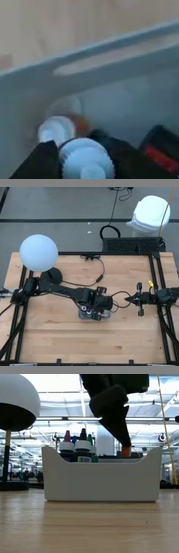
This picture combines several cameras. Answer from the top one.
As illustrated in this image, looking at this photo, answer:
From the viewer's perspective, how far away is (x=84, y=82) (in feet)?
0.662

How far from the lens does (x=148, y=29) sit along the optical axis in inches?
5.43

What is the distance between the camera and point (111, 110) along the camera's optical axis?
0.675 ft

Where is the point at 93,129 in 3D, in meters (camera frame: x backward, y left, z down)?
(-0.207, -0.002, 0.024)

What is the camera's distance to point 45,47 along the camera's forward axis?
0.221m

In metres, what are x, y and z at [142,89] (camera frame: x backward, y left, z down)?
(-0.204, -0.030, 0.000)

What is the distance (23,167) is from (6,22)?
0.164 m

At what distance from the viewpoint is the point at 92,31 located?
21.6 centimetres

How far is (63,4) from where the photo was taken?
0.728 feet

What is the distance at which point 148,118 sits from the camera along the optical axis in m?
0.201

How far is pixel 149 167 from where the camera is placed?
8.6 centimetres

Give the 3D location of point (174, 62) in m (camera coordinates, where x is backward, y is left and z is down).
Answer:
(-0.198, -0.046, -0.015)

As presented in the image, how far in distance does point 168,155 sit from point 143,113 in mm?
32

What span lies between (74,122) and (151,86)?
0.049 m

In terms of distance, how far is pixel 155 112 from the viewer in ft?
0.660

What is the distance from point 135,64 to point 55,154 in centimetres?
11.3

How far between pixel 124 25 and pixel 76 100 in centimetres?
5.3
